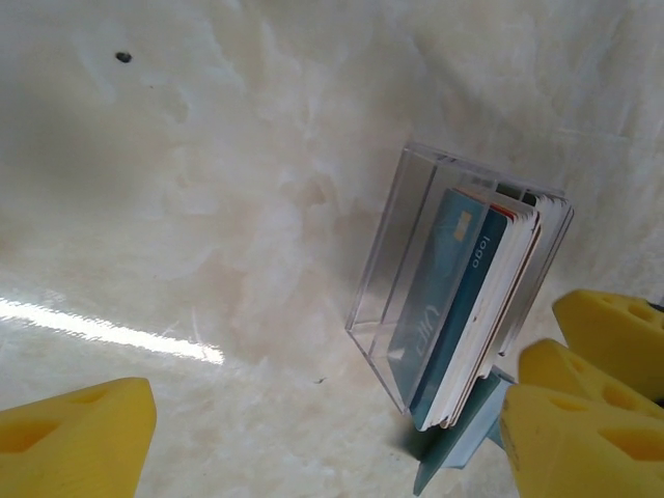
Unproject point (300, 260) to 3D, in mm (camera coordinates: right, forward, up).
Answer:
(-11, 186, -4)

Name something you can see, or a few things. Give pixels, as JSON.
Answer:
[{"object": "clear box", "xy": [399, 258]}]

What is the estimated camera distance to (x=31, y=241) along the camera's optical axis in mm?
122

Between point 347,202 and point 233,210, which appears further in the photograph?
point 347,202

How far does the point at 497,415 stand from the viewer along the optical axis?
1.311 feet

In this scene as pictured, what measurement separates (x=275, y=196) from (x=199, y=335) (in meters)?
0.066

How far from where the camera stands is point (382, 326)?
9.55 inches

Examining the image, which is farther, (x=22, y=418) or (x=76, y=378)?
(x=76, y=378)

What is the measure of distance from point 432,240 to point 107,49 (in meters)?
0.126

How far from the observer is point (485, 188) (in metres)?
0.154

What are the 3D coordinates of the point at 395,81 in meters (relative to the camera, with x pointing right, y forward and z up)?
(0.031, 0.177, 0.074)

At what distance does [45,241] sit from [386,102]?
0.140m

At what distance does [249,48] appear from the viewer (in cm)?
13.6

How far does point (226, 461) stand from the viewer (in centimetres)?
21.0

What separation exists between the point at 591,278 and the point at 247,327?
15.72 inches

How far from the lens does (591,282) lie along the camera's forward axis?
431mm

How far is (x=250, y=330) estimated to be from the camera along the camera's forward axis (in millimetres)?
185

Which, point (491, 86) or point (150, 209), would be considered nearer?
point (150, 209)
